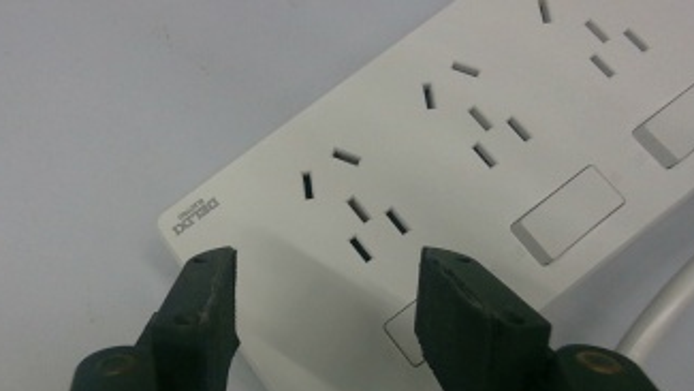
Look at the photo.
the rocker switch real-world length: 30mm
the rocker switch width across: 14mm
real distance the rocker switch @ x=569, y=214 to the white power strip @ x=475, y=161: 28mm
